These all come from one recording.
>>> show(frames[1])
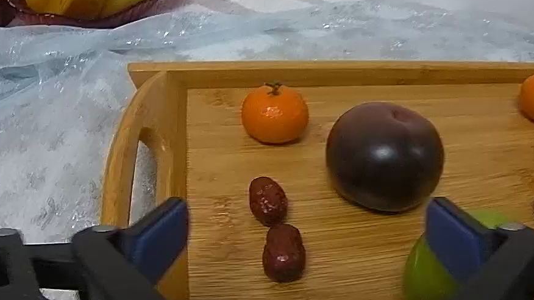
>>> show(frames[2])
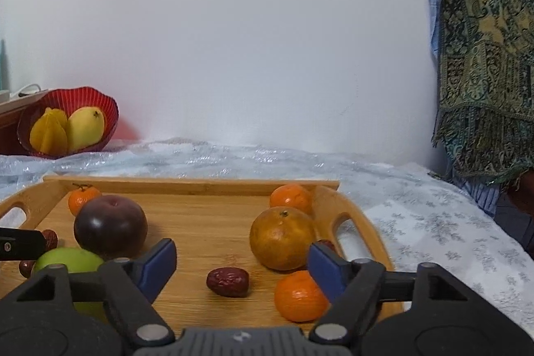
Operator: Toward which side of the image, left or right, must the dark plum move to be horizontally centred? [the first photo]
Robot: Left.
